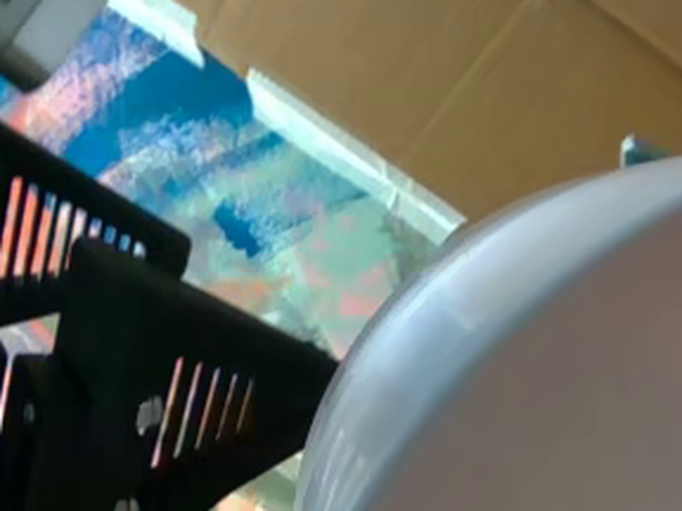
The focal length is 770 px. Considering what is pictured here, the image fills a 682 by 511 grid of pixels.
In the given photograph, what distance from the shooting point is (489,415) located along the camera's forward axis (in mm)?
120

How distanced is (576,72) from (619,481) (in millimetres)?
539

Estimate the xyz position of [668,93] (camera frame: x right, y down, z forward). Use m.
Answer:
(0.247, -0.122, 0.605)

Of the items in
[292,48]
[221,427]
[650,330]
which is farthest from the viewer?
[292,48]

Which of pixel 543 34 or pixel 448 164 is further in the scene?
pixel 448 164

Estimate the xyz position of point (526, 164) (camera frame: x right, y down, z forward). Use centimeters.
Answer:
(15.5, -7.6, 66.5)

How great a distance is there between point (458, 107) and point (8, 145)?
19.74 inches

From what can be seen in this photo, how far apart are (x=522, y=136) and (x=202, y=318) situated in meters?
0.560

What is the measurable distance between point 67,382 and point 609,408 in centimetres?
8.6

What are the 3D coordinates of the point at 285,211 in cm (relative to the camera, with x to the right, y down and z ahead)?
(-5.6, -4.3, 76.6)

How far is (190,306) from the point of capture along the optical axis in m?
0.131

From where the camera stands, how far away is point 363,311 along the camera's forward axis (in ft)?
2.616

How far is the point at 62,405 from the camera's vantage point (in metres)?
0.118

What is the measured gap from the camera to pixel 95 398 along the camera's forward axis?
121 mm

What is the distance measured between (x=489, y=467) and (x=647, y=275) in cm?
3.8

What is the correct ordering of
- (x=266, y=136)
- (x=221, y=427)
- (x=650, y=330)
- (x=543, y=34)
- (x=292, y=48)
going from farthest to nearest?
(x=266, y=136), (x=292, y=48), (x=543, y=34), (x=221, y=427), (x=650, y=330)

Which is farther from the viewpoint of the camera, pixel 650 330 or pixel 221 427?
pixel 221 427

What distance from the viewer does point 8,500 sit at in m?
0.121

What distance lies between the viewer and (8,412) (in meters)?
0.123

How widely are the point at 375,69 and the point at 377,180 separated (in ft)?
0.332

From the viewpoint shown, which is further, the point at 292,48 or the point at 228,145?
the point at 228,145

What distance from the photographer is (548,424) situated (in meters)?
0.122

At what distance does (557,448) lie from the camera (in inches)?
4.85
